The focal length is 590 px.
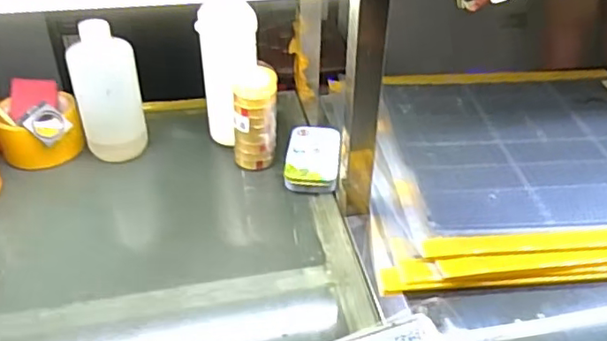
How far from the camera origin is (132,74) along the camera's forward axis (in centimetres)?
69.1

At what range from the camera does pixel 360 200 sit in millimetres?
654

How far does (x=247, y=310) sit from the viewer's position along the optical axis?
551 mm

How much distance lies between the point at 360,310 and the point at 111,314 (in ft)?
0.757

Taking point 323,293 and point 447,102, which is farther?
point 447,102

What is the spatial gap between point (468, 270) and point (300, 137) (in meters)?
0.265

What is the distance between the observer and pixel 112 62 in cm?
67.5

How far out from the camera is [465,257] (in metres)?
0.597

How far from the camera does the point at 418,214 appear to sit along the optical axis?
64.7 cm

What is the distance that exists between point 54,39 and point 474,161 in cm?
56.1

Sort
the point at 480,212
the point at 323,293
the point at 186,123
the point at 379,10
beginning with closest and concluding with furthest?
the point at 379,10 → the point at 323,293 → the point at 480,212 → the point at 186,123

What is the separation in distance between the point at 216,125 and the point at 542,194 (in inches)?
15.91

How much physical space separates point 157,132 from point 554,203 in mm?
495

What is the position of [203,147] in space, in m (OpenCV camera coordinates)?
(-0.130, -0.029, 0.766)

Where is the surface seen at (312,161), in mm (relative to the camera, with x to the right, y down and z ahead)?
(11, -11, 693)

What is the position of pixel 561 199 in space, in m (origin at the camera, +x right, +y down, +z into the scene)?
(0.300, 0.033, 0.675)

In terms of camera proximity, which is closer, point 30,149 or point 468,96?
point 30,149

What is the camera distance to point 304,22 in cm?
80.0

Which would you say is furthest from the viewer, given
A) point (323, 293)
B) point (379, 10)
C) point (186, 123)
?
point (186, 123)

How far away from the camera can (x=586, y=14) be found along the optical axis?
1584mm

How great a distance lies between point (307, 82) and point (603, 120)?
416 millimetres

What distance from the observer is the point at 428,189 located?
68.2cm
